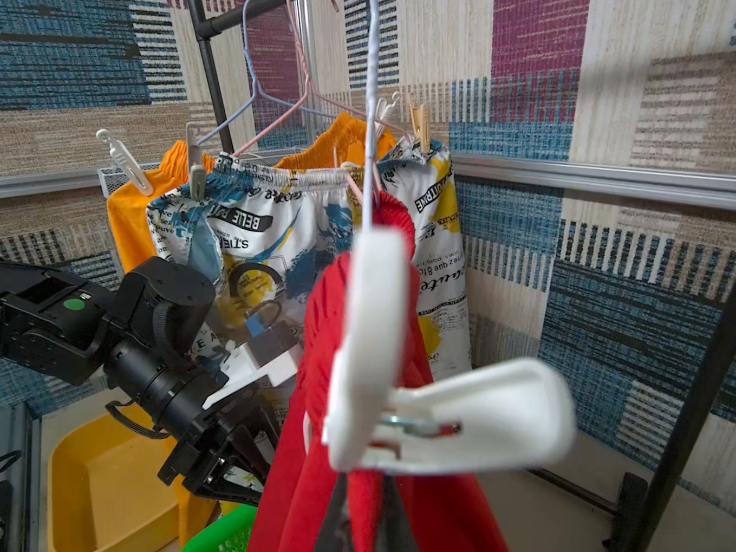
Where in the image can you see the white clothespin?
(412,401)

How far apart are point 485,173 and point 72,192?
75.5cm

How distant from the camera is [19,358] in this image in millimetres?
314

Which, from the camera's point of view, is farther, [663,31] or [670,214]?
[670,214]

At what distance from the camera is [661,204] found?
1.521 ft

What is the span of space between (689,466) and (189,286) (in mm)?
686

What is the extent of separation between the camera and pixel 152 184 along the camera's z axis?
16.47 inches

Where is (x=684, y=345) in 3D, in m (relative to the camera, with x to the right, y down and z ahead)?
(0.419, 0.086, 0.486)

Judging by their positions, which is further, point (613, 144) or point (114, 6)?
point (114, 6)

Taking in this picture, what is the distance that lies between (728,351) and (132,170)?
554 millimetres

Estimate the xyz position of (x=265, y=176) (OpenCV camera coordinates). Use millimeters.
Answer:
(-112, -100, 398)

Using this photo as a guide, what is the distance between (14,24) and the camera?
0.585 meters

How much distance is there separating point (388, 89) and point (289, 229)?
46.4 cm

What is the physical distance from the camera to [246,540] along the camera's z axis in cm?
39.1

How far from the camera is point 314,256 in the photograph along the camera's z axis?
1.488 ft

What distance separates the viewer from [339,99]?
86.8 centimetres

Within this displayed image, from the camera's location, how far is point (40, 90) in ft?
2.048

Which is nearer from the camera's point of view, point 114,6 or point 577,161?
point 577,161
